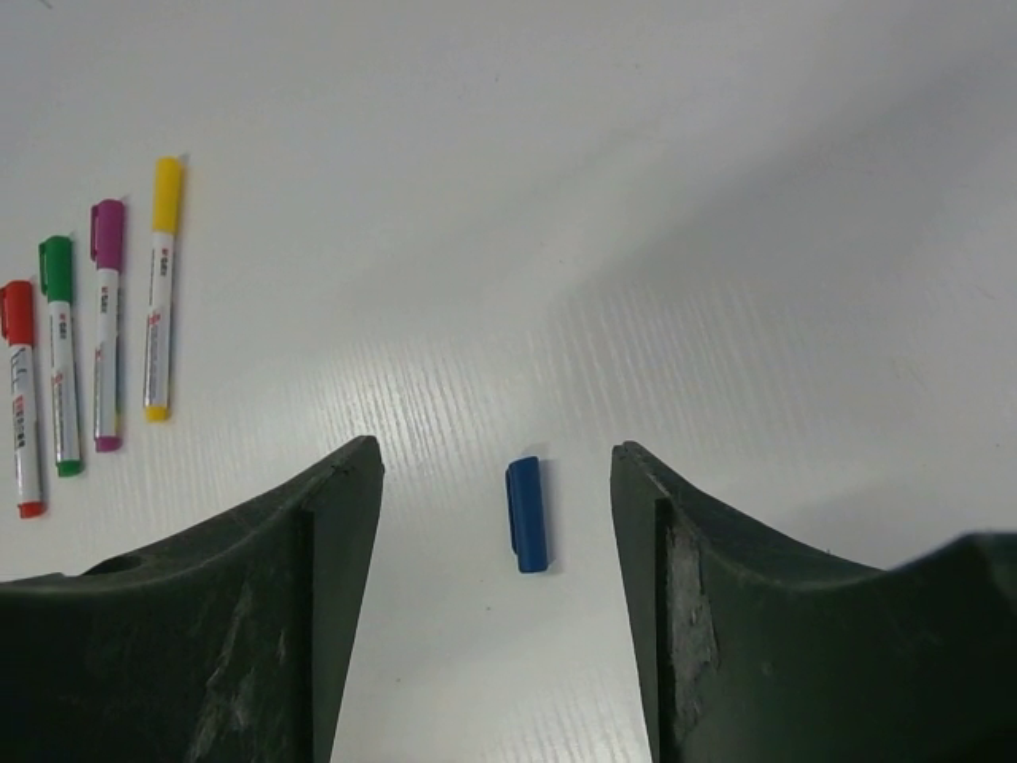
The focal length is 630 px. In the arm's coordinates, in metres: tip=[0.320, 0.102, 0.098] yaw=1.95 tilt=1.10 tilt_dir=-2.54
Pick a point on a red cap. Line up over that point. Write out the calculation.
Red cap: pixel (16, 294)
Going straight down, the gripper lands at: (608, 460)
Offset right in the picture ≈ -0.349 m
Offset up in the picture ≈ 0.098 m
Picture right, in the arm's axes = (cos(yaw), sin(yaw)) = (cos(1.95), sin(1.95)) = (-0.370, 0.929)
Picture up, in the arm's axes = (-sin(yaw), cos(yaw)) = (-0.929, -0.370)
Move = offset right * picture right + offset up * picture up = -0.349 * (-0.370, 0.929) + 0.098 * (-0.929, -0.370) = (0.038, -0.360) m
Target = tip + move = (0.320, 0.102) + (0.038, -0.360) = (0.358, -0.258) m
Distance to move = sqrt(0.038^2 + (-0.360)^2) = 0.362 m
Lined up before moving (within 0.02 m)? 0.362 >= 0.02, so no
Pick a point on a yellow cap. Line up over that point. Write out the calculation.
Yellow cap: pixel (167, 167)
Going straight down, the gripper lands at: (608, 460)
Offset right in the picture ≈ -0.235 m
Offset up in the picture ≈ 0.157 m
Picture right, in the arm's axes = (cos(yaw), sin(yaw)) = (cos(1.95), sin(1.95)) = (-0.370, 0.929)
Picture up, in the arm's axes = (-sin(yaw), cos(yaw)) = (-0.929, -0.370)
Move = offset right * picture right + offset up * picture up = -0.235 * (-0.370, 0.929) + 0.157 * (-0.929, -0.370) = (-0.059, -0.276) m
Target = tip + move = (0.320, 0.102) + (-0.059, -0.276) = (0.261, -0.174) m
Distance to move = sqrt((-0.059)^2 + (-0.276)^2) = 0.282 m
Lined up before moving (within 0.02 m)? 0.282 >= 0.02, so no
